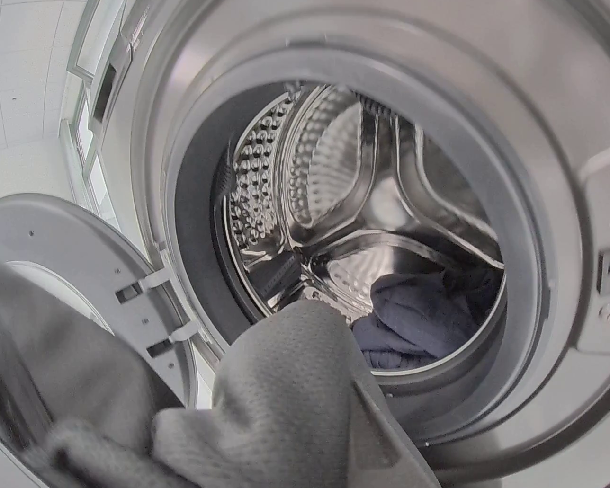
Between the point at x=472, y=112 and the point at x=425, y=407, the nearer to the camera turns out to be the point at x=472, y=112.
The distance between the camera and the point at x=410, y=112 comes out to 8.5 cm.
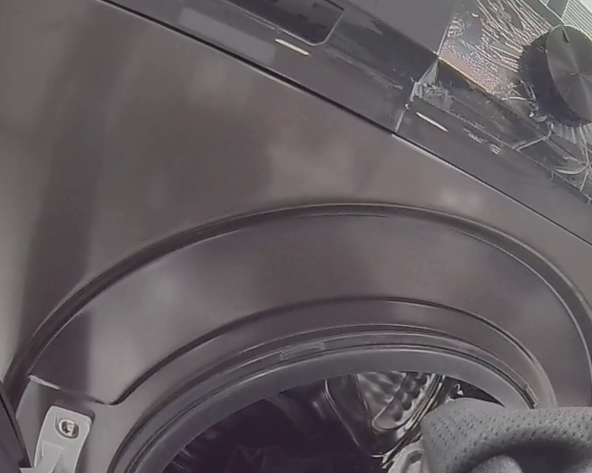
Between the point at x=404, y=101 and the point at x=261, y=431, the nearer to the camera turns out to be the point at x=404, y=101.
The distance between the camera and the point at x=275, y=123 comes out to 16.3 cm.
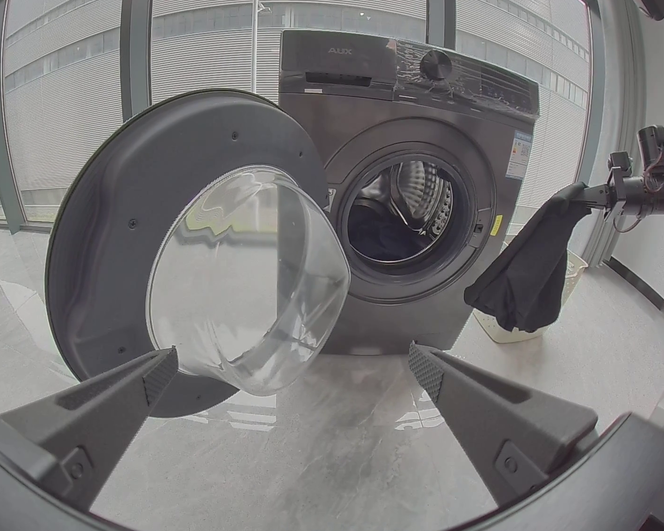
Between the point at x=117, y=101 and the point at x=399, y=92, the nearer to the camera turns out to be the point at x=399, y=92.
The distance between the camera and the point at x=148, y=180 comes out to 14.4 cm.
